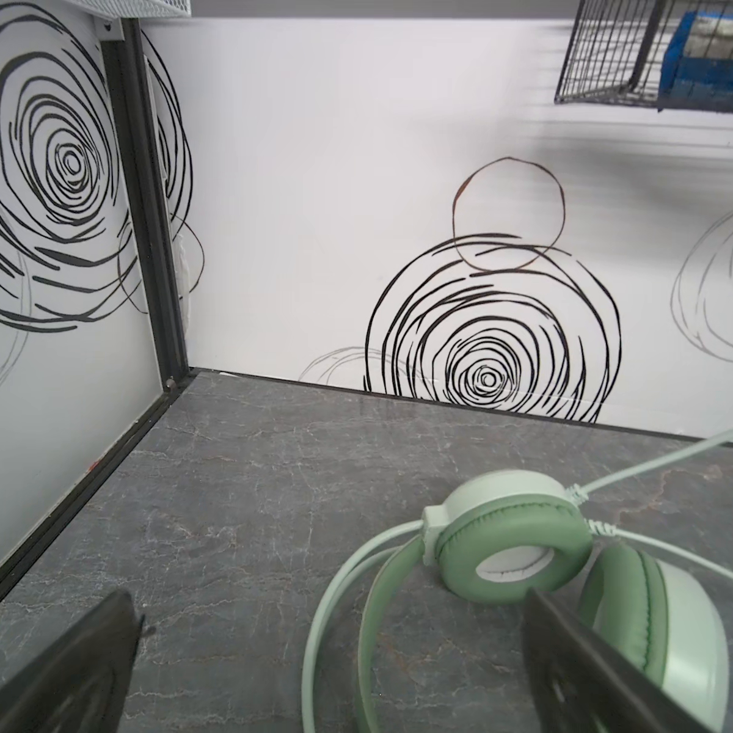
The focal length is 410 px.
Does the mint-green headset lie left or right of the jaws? Right.
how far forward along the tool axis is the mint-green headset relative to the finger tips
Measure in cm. 12.1 cm.
